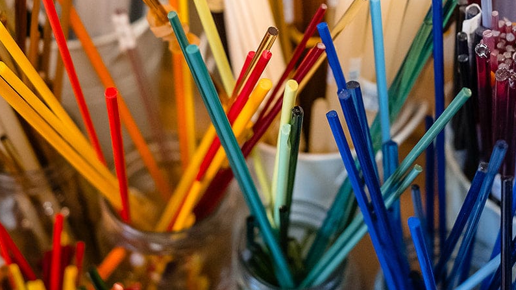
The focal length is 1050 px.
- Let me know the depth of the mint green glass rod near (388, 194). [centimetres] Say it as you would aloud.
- forty-nine centimetres
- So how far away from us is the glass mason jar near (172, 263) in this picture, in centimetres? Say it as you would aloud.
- fifty-eight centimetres
